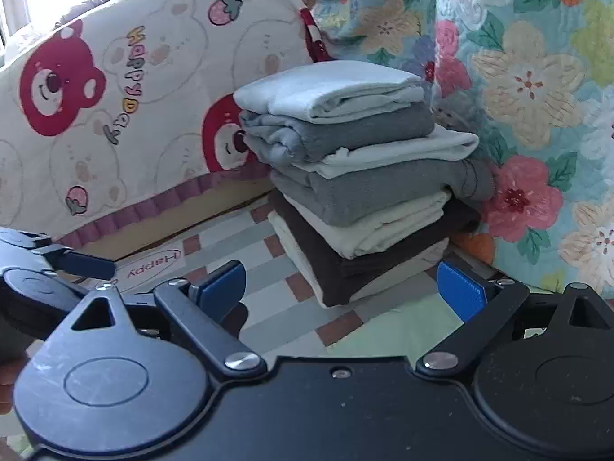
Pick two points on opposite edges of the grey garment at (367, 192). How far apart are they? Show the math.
Actual size ~ 31.4 cm
Opposite edges: (291, 197), (494, 186)
Size in the image = sqrt((494 - 291)**2 + (197 - 186)**2) = 203 px
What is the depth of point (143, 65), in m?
0.59
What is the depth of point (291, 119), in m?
0.41
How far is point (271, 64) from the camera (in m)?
0.71
